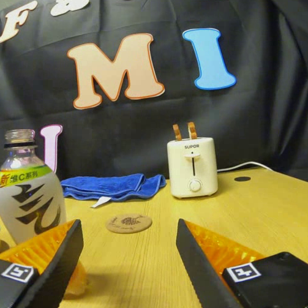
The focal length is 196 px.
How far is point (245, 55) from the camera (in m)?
0.613
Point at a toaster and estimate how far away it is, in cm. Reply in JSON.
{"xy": [192, 168], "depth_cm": 46.8}
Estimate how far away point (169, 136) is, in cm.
73.8
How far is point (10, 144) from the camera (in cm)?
14.1
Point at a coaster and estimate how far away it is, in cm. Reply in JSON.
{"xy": [129, 223], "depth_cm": 37.8}
